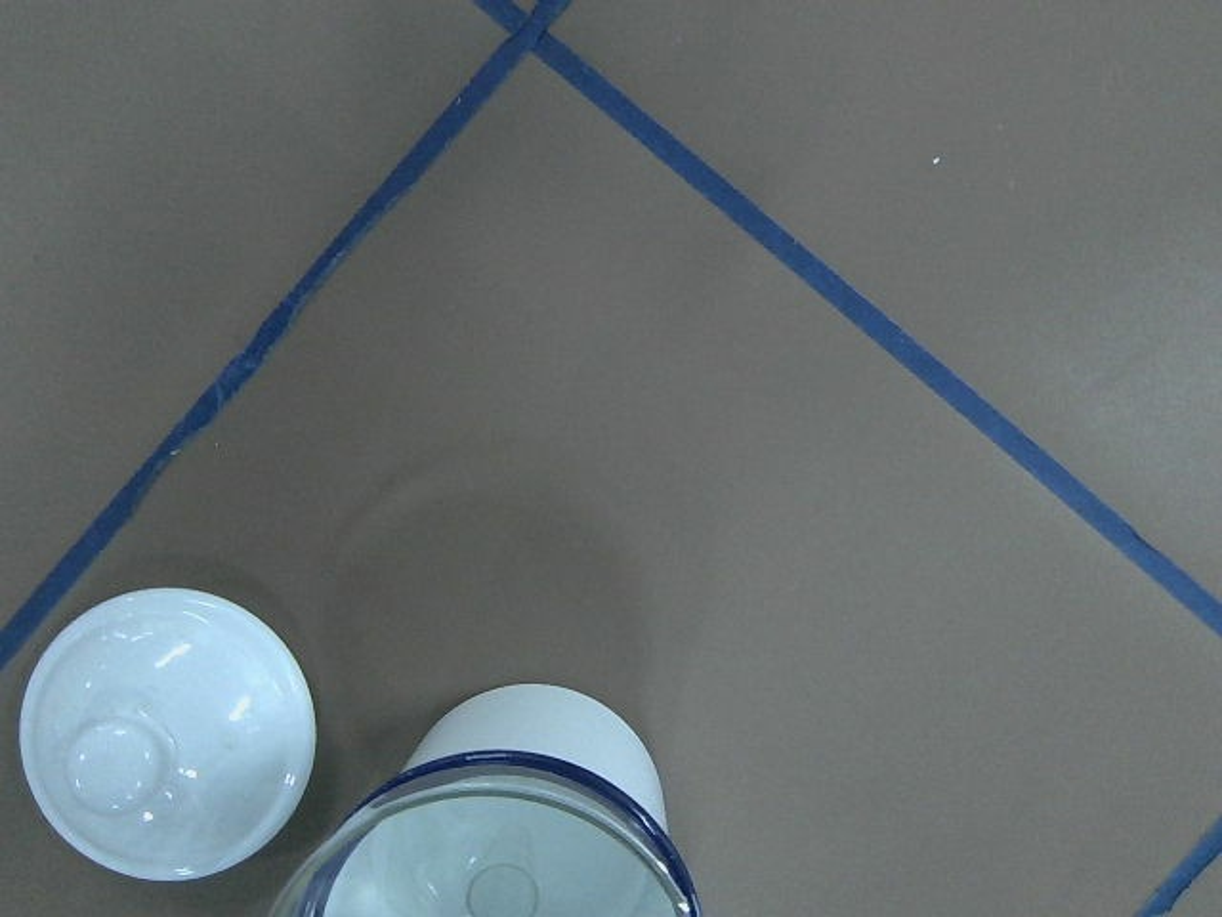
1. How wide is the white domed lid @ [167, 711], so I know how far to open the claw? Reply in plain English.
My estimate is 4.1 in.
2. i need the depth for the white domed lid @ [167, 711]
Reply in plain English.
Its depth is about 12.2 in.
